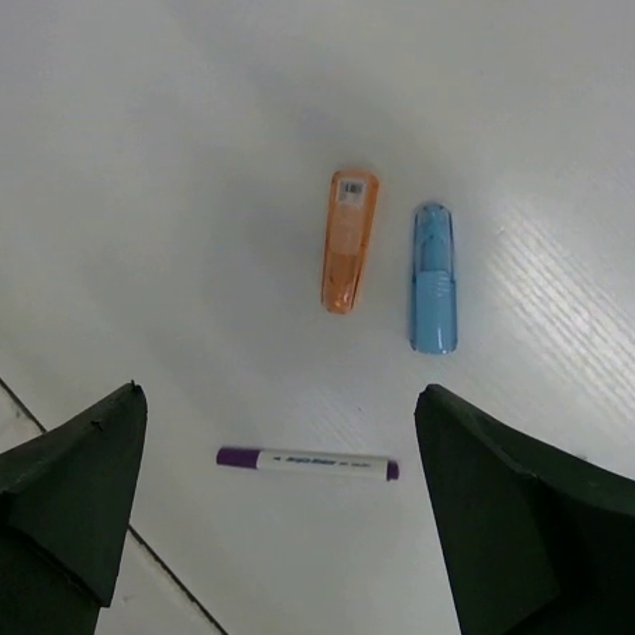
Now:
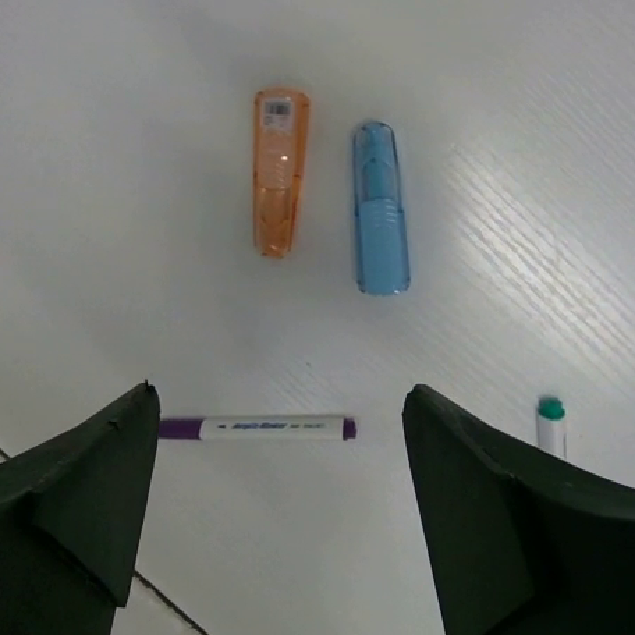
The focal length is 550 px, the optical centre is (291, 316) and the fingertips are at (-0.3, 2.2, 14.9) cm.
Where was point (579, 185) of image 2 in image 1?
[614, 271]
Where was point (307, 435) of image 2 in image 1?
[354, 473]
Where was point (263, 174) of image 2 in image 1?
[334, 241]
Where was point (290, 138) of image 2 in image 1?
[360, 213]
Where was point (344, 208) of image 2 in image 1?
[403, 275]
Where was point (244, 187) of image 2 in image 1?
[315, 249]
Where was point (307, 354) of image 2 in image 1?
[359, 400]
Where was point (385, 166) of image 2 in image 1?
[441, 242]
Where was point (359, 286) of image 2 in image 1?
[412, 344]
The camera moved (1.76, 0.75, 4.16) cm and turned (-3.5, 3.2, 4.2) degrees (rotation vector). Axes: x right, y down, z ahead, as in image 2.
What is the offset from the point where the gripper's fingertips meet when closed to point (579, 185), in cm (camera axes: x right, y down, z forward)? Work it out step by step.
Same point in image 1: (614, 271)
Lens distortion: small
Without the rotation = (614, 271) rotated by (3.5, -3.2, -4.2) degrees = (571, 217)
Parallax in y = 217 - 185 = 32 px
Pixels from centre = 217 - 316 = -99 px
Depth = (focal length × move down - pixels from centre × move ahead) / parallax = (550 × 0.75 - (-99) × 4.16) / 32 = (412.5 - (-411.84)) / 32 = 824.34 / 32 = 25.8 cm
Right of the camera ≈ 13.7 cm
Down from the camera ≈ -6.2 cm
Offset = (right, down, depth) - fingertips = (13.7, -6.2, 25.8) - (-0.3, 2.2, 14.9) = (14.0, -8.4, 10.9) cm
Would the fingertips close on that exact spot? no
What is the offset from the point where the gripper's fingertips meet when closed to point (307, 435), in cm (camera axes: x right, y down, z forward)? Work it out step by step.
Same point in image 1: (354, 473)
Lens distortion: small
Without the rotation = (354, 473) rotated by (3.5, -3.2, -4.2) degrees = (332, 433)
Parallax in x = 332 - 307 = 25 px
Pixels from centre = 332 - 291 = 41 px
Depth = (focal length × move right - pixels from centre × move ahead) / parallax = (550 × 1.76 - 41 × 4.16) / 25 = (968 - 170.56) / 25 = 797.44 / 25 = 31.9 cm
Right of the camera = (x - centre x) × depth / focal length = (307 - 291) × 31.9 / 550 = 0.9 cm
Down from the camera = (y - centre y) × depth / focal length = (435 - 316) × 31.9 / 550 = 6.9 cm
Offset = (right, down, depth) - fingertips = (0.9, 6.9, 31.9) - (-0.3, 2.2, 14.9) = (1.2, 4.7, 17.0) cm
Would the fingertips close on that exact spot? no
